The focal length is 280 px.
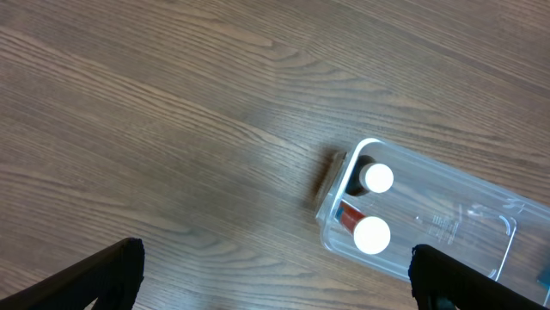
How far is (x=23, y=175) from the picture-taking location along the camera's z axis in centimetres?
35.9

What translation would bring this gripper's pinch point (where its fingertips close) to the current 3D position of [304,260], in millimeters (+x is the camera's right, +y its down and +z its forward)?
(40, 111, 292)

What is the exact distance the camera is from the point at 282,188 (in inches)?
15.18

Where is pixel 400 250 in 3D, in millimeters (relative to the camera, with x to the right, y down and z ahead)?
(178, 135, 399)

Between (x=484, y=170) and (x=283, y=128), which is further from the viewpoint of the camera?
(x=484, y=170)

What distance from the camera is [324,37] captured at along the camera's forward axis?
1.291 ft

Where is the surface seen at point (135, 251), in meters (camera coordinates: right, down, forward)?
(-0.046, 0.031, 0.091)

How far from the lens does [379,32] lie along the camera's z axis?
40.1 centimetres

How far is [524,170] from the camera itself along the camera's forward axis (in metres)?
0.417

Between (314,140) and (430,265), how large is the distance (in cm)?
31.1

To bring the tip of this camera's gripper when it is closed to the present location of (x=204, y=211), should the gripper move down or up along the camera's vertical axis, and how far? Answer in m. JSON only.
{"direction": "down", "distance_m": 0.041}

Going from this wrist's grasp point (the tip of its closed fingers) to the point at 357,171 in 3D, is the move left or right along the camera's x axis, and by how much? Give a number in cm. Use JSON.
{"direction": "right", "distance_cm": 9.1}

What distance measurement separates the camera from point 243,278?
14.98 inches

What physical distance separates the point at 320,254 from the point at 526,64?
42.1 cm

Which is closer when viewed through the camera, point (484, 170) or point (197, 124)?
point (197, 124)

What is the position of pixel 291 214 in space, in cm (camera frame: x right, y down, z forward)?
(2.1, 8.1, 38.6)

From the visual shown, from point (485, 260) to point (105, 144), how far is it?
0.565 metres

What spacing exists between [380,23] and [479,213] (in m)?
0.314

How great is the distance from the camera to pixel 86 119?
36.6cm

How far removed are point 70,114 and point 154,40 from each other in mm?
149

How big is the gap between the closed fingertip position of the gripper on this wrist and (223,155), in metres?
0.295

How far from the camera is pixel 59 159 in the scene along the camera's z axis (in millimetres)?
363

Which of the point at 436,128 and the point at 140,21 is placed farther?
the point at 436,128

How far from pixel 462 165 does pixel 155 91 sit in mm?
450

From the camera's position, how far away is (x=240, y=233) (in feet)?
1.248
